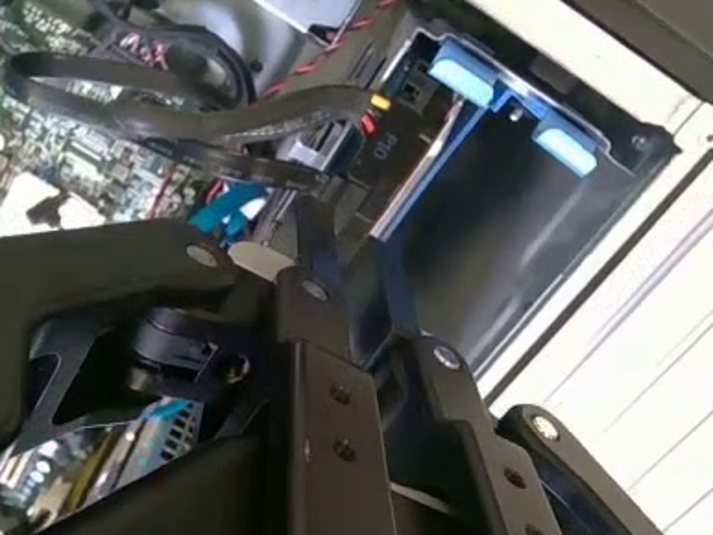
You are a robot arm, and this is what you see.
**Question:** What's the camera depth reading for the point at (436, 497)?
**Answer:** Estimated at 10.1 cm.

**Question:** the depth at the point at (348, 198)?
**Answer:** Somewhere near 20.2 cm.

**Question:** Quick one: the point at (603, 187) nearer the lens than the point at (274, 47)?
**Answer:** Yes

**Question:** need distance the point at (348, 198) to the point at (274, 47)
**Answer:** About 14.5 cm apart.

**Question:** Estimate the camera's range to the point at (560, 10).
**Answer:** 16.2 cm, roughly.

